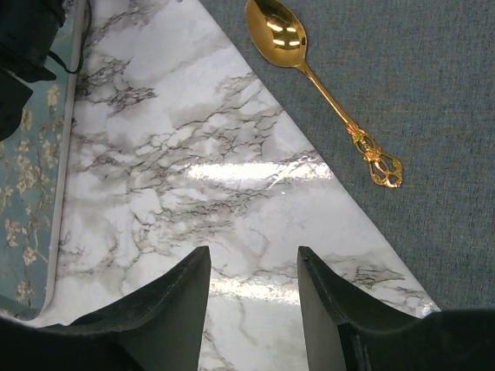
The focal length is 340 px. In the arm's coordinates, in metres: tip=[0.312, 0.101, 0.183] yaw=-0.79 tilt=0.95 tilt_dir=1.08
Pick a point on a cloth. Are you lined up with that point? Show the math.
Cloth: at (439, 77)
Where the gripper would land if it went straight down: (331, 233)
Offset right in the image ≈ 0.090 m
Offset up in the image ≈ 0.125 m
Image right, in the arm's axes = (cos(yaw), sin(yaw)) = (cos(-0.79), sin(-0.79)) = (0.704, -0.710)
Image up, in the arm's axes = (-sin(yaw), cos(yaw)) = (0.710, 0.704)
Move = offset right * image right + offset up * image up = 0.090 * (0.704, -0.710) + 0.125 * (0.710, 0.704) = (0.152, 0.024) m
Target = tip + move = (0.312, 0.101) + (0.152, 0.024) = (0.464, 0.125) m
Length of the move = sqrt(0.152^2 + 0.024^2) = 0.154 m
Lined up (within 0.02 m)? 0.154 >= 0.02, so no
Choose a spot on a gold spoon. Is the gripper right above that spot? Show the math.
Gold spoon: at (278, 35)
Where the gripper would land if it went straight down: (331, 233)
Offset right in the image ≈ -0.037 m
Offset up in the image ≈ 0.174 m
Image right, in the arm's axes = (cos(yaw), sin(yaw)) = (cos(-0.79), sin(-0.79)) = (0.704, -0.710)
Image up, in the arm's axes = (-sin(yaw), cos(yaw)) = (0.710, 0.704)
Move = offset right * image right + offset up * image up = -0.037 * (0.704, -0.710) + 0.174 * (0.710, 0.704) = (0.097, 0.149) m
Target = tip + move = (0.312, 0.101) + (0.097, 0.149) = (0.409, 0.250) m
Length of the move = sqrt(0.097^2 + 0.149^2) = 0.178 m
Lined up (within 0.02 m)? 0.178 >= 0.02, so no
